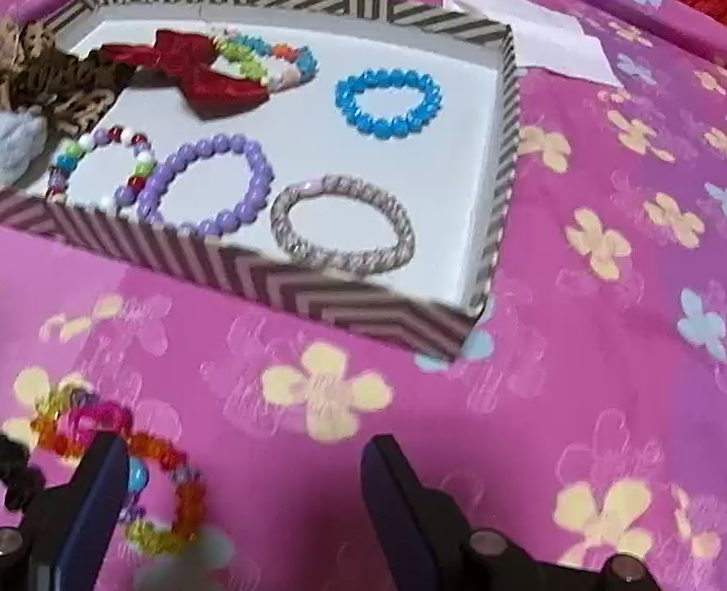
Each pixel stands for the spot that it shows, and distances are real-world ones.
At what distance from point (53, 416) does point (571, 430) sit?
0.654 feet

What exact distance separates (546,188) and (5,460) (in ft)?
0.901

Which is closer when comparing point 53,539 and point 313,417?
point 53,539

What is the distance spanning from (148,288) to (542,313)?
0.170 meters

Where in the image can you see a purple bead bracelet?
(206,183)

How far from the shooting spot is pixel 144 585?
13.5cm

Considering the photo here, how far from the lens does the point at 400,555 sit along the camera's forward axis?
0.288 ft

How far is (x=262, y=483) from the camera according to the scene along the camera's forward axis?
16.0cm

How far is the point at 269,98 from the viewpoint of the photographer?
0.899ft

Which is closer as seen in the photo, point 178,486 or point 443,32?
point 178,486

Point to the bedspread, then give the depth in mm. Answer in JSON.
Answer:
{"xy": [672, 327], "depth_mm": 210}

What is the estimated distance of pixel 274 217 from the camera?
217mm

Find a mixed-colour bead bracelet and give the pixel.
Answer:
(98, 167)

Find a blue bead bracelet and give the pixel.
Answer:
[386, 103]

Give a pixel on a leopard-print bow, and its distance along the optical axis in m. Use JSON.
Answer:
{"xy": [49, 75], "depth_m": 0.242}

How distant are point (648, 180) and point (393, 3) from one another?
0.636 ft

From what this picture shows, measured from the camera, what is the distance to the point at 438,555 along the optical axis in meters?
0.077

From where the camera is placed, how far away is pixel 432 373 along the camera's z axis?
0.619 feet

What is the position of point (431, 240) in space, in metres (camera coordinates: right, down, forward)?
(0.031, -0.024, 0.223)

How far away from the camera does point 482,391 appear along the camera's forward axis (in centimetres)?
18.6

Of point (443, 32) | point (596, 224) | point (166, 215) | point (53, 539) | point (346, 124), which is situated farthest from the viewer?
point (443, 32)

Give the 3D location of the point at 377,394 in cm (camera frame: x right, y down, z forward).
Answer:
(0.6, 3.6, 18.2)

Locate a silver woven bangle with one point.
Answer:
(342, 235)
